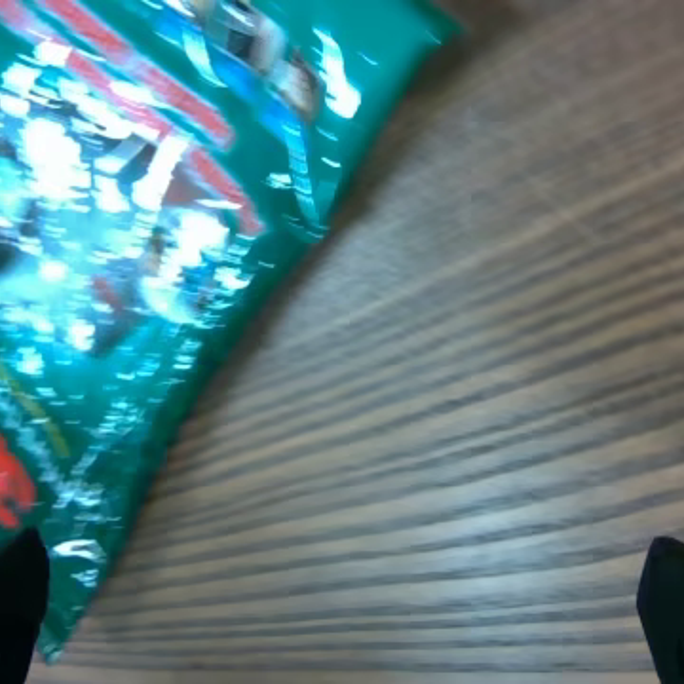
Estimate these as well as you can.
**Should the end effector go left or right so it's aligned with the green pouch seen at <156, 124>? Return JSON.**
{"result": "left"}

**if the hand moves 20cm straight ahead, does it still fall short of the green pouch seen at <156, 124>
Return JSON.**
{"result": false}

